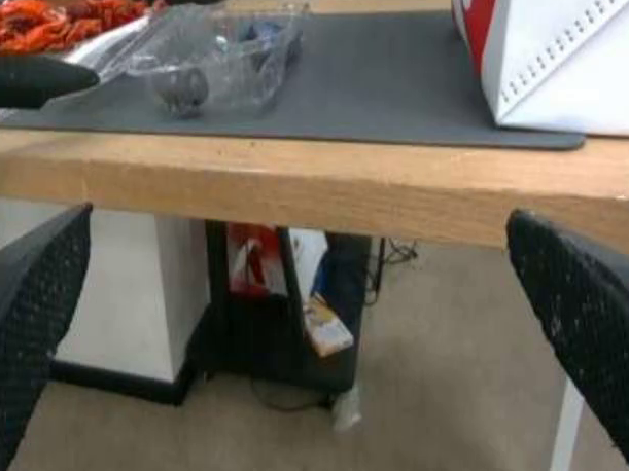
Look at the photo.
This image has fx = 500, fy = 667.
Operator: Seen from the camera, which is farther off, the surface at 589,332 or the surface at 355,394?
Robot: The surface at 355,394.
Operator: depth check: the surface at 443,109 vs the surface at 509,379, which is farther
Robot: The surface at 509,379.
Operator: Out of the surface at 342,366 and the surface at 119,186, which one is the farther away?
Robot: The surface at 342,366.
Operator: Let me know the depth of the surface at 426,426.
Robot: 122 cm.
Operator: From the surface at 589,332, how far is the surface at 443,109?
Robot: 20 cm.
